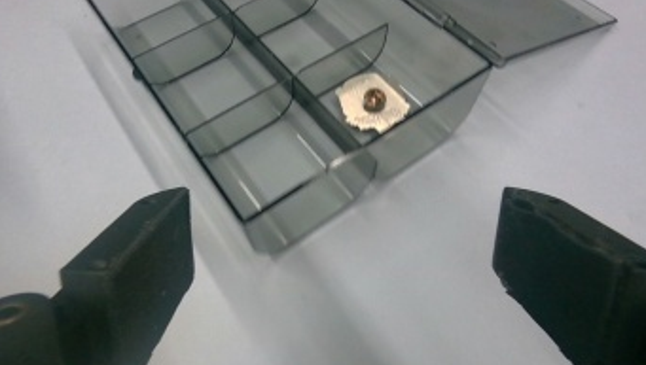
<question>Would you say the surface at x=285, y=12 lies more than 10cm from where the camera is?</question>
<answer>yes</answer>
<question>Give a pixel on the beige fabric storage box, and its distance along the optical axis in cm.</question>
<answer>not found</answer>
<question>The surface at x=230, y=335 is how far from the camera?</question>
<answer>16.1cm</answer>
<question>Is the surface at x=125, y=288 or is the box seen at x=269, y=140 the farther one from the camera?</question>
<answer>the box seen at x=269, y=140</answer>
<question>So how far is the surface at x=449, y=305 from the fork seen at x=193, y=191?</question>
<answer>no fork in this image</answer>
